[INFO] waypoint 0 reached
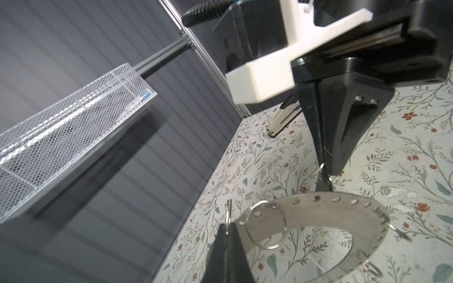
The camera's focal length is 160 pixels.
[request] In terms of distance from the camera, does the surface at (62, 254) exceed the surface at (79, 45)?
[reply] No
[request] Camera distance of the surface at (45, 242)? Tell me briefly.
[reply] Maybe 14.7in.
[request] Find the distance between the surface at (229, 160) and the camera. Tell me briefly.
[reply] Looks like 25.6in.
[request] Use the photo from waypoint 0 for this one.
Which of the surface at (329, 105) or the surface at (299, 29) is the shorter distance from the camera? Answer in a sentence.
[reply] The surface at (299, 29) is nearer the lens.
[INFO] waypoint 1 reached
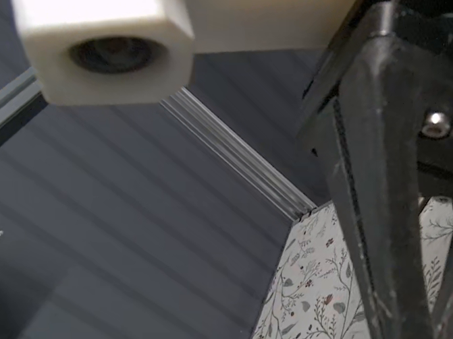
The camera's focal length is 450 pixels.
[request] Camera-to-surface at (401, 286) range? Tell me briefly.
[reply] Looks like 3.8in.
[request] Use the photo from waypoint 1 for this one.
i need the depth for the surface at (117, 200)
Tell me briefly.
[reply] Around 29.7in.
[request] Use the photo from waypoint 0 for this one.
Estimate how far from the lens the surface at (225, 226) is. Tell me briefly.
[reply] 3.5in from the camera.
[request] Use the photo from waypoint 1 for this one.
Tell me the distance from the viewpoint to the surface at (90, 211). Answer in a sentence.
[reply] That's 28.6in.
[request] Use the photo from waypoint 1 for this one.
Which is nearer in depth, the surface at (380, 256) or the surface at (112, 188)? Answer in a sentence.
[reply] The surface at (380, 256) sits closer.
